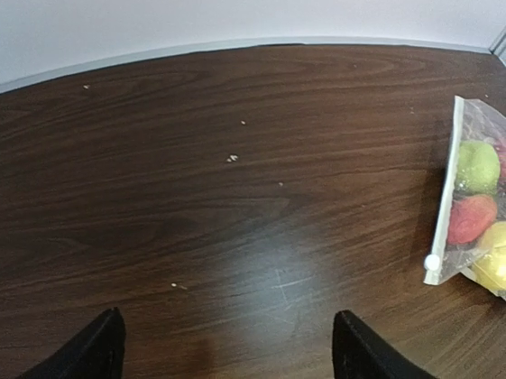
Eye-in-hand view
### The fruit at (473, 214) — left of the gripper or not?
no

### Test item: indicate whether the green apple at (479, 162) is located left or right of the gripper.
right

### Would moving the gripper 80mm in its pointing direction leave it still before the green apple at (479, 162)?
yes

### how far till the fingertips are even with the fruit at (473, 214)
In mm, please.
146

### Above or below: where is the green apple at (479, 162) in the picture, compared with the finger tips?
above

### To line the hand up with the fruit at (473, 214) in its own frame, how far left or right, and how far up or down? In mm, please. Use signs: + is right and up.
261, -56

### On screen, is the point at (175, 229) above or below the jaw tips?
above

